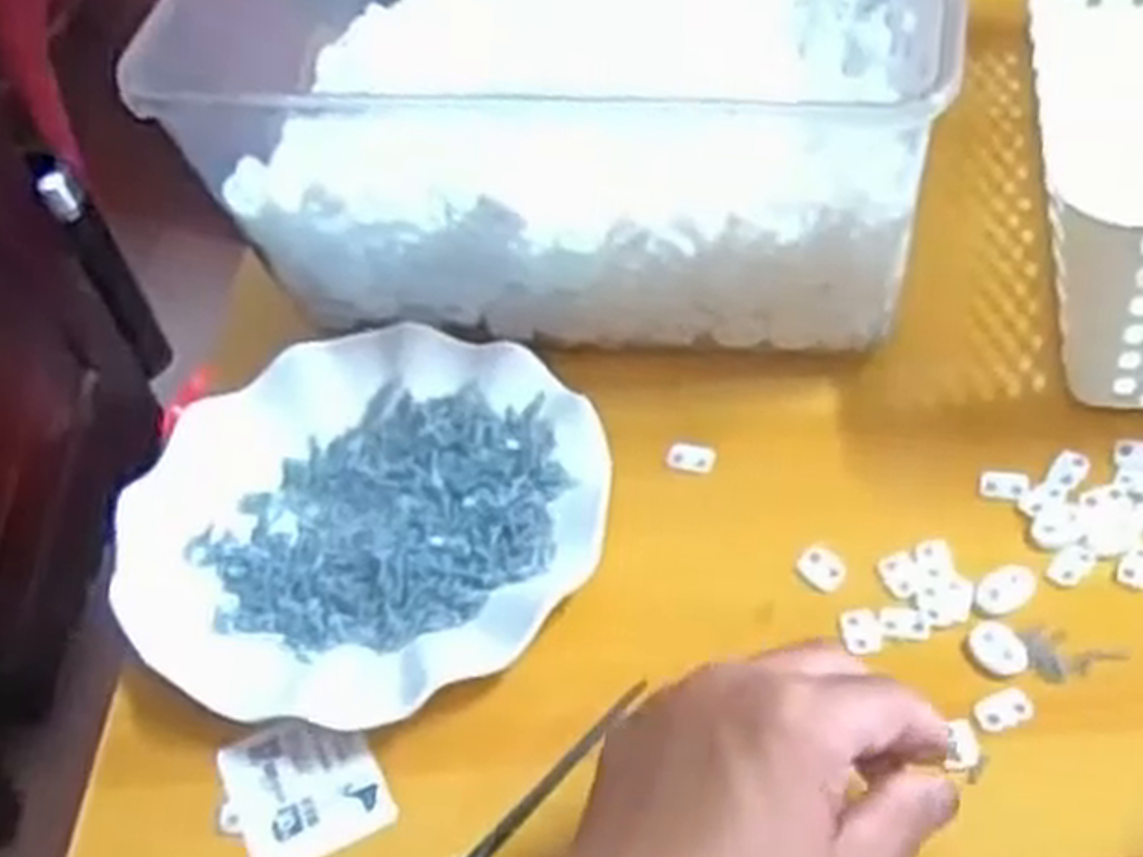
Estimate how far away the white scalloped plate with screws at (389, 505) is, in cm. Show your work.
Endpoints: (115, 521), (608, 521)
Physical size: about 19.1 cm
Size in pixels = 608 - 115 = 493 px
Focal length: about 1450 px
Depth = focal length * physical size / size in pixels = 1450 * 19.1 / 493 = 56.2 cm
